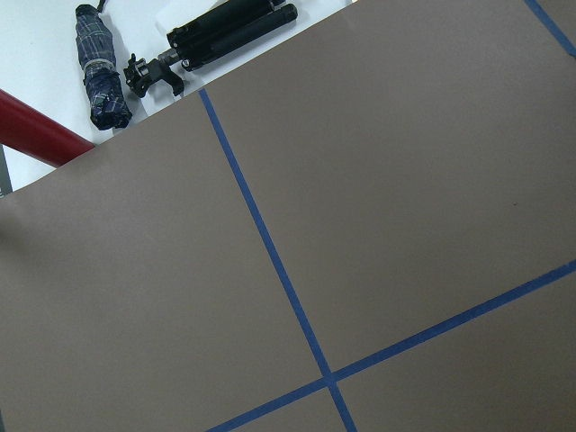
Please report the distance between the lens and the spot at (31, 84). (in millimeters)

about 750 millimeters

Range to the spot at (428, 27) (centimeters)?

about 50.8 centimeters

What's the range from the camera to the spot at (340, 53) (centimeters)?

about 52.7 centimeters

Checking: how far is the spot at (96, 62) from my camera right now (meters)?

about 0.673 meters

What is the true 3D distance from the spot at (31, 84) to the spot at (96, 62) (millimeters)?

about 173 millimeters

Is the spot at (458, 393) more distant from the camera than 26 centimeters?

yep

